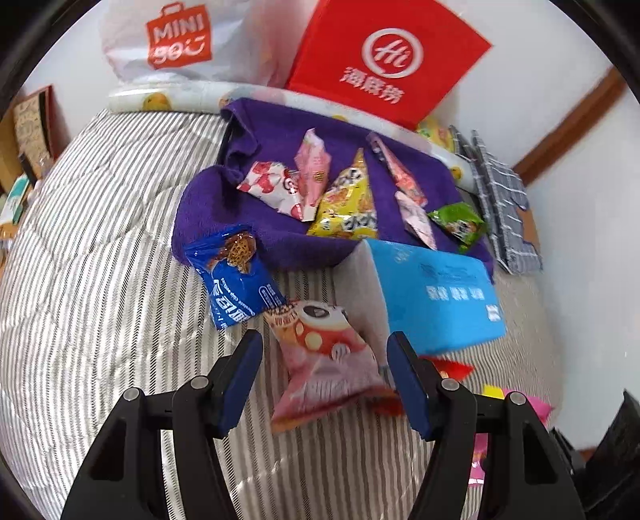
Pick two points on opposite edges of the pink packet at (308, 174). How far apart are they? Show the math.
True size ~ 2.5 cm
Edges: (298, 176), (327, 173)
Size in pixels = sqrt((327 - 298)**2 + (176 - 173)**2) = 29 px
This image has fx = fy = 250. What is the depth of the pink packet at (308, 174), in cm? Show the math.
Distance = focal length * true size / size in pixels = 250 * 2.5 / 29 = 21.6 cm
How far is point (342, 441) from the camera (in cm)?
14.6
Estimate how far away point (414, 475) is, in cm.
14.8
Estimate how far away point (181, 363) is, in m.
0.133
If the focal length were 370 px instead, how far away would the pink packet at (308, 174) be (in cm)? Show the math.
Distance = focal length * true size / size in pixels = 370 * 2.5 / 29 = 31.9 cm
